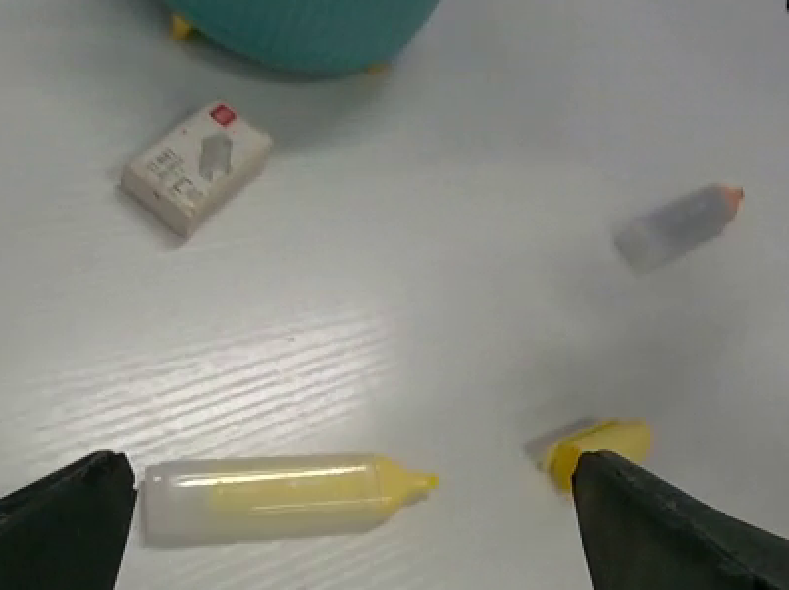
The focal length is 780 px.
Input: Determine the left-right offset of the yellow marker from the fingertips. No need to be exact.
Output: Left by 28mm
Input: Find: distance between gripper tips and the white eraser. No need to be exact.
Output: Approximately 179mm
